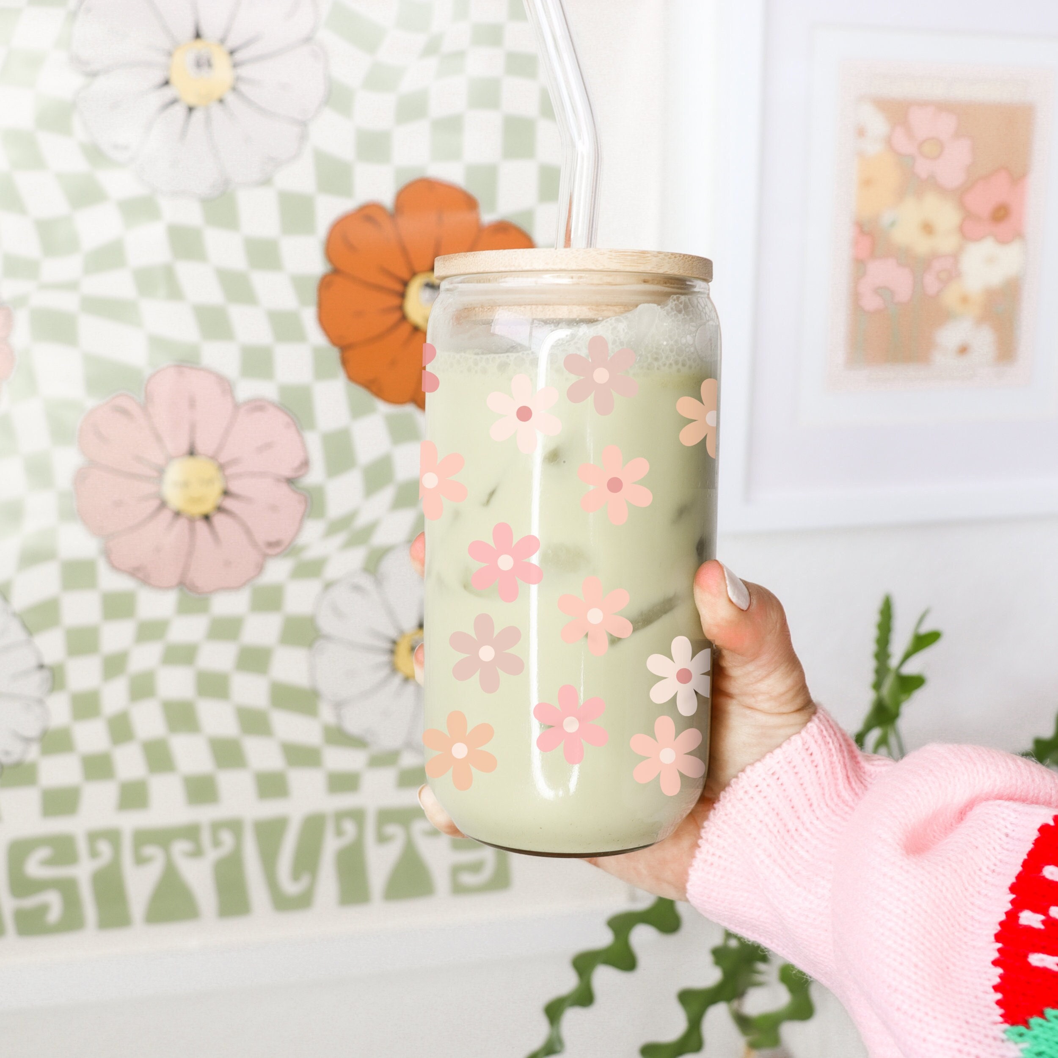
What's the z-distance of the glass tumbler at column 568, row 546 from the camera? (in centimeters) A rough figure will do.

36 centimeters

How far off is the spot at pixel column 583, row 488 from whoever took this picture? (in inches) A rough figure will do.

14 inches

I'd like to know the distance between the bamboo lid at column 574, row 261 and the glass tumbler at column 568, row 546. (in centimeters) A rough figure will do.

7 centimeters

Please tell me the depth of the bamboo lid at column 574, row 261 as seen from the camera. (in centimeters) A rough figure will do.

35 centimeters

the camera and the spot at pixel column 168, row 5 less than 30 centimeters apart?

no

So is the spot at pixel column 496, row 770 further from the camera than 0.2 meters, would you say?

yes

